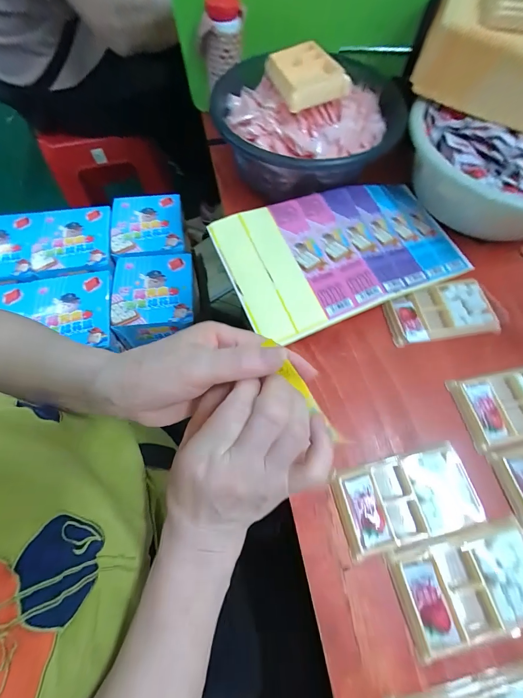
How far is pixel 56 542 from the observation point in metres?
0.198

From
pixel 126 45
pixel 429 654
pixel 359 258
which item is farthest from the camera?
pixel 126 45

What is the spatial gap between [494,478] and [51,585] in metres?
0.390

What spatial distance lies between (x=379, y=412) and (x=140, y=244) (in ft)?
1.795

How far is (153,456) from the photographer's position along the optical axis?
1.094 ft

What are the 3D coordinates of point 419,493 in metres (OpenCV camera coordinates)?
(0.158, 0.145, 0.302)

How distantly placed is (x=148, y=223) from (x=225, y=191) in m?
0.246

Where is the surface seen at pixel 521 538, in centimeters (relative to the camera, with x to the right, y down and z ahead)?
(24.6, 17.9, 28.6)

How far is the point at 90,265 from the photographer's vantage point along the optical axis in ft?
1.969

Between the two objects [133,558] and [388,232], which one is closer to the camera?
[133,558]

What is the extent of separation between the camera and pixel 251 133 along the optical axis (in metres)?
0.413

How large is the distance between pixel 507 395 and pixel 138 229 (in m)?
0.679

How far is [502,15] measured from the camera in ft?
1.122

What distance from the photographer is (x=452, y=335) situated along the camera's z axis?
377 millimetres

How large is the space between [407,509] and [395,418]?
9.1 centimetres

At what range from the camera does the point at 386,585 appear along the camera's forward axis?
280 mm

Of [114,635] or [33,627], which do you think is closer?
[33,627]

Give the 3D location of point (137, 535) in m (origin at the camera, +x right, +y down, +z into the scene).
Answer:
(-0.103, 0.156, 0.253)

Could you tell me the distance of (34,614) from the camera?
0.561ft

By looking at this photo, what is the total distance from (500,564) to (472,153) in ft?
1.690

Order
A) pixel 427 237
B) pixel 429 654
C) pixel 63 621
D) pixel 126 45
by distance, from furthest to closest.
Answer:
pixel 126 45 > pixel 427 237 > pixel 429 654 > pixel 63 621

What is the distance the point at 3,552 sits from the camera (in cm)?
17.1

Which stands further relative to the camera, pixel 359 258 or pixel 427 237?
pixel 427 237
